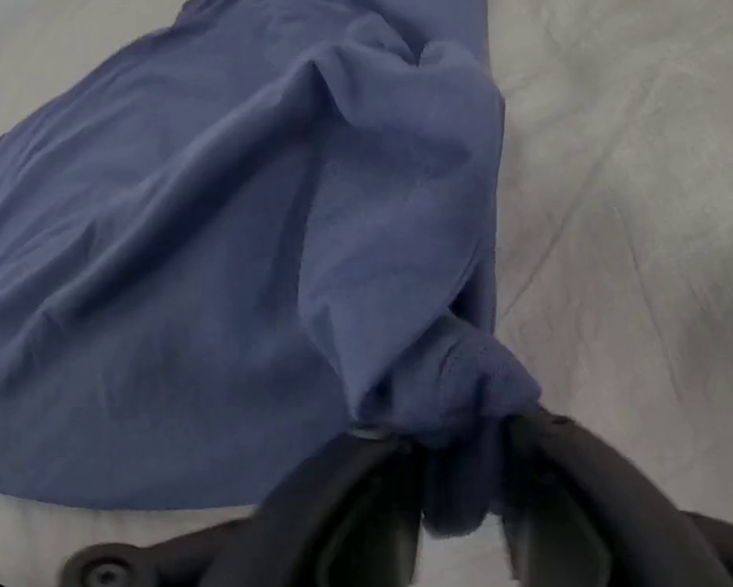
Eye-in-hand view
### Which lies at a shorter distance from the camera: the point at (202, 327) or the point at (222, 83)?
point at (202, 327)

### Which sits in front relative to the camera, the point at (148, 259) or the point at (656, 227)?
point at (656, 227)

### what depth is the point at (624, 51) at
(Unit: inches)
5.8

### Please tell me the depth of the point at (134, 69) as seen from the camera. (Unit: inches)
11.4

